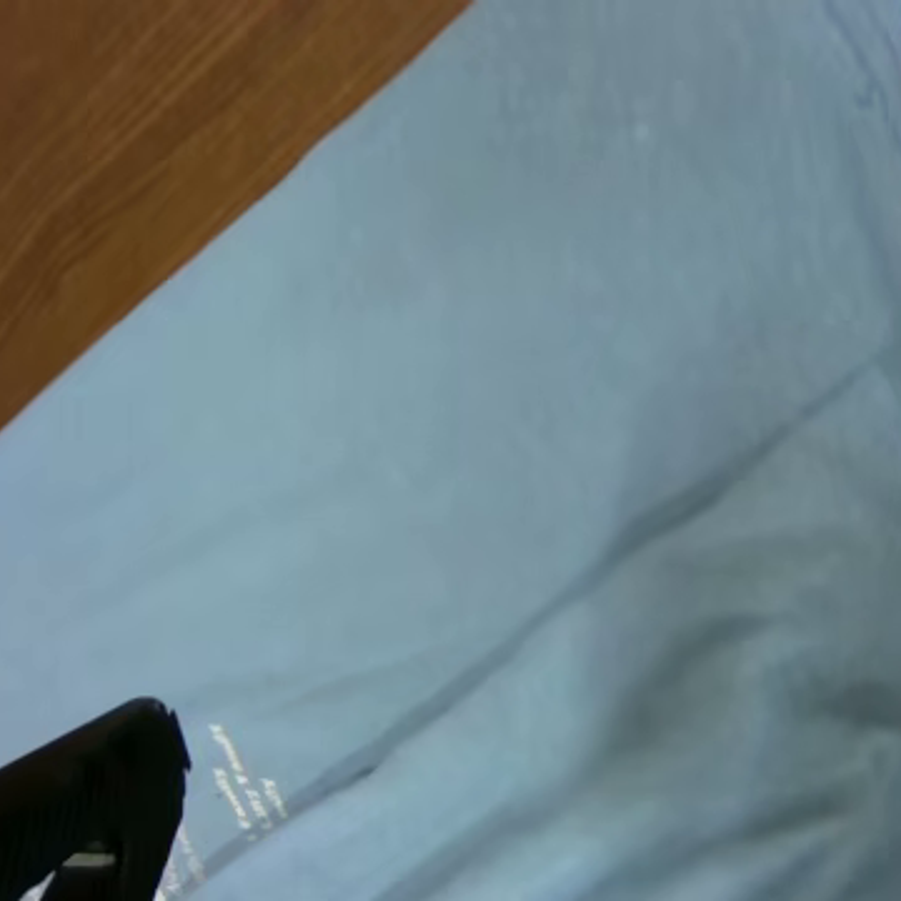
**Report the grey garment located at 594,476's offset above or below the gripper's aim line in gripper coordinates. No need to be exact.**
Down by 21 mm

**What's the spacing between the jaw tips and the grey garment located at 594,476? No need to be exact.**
Approx. 114 mm

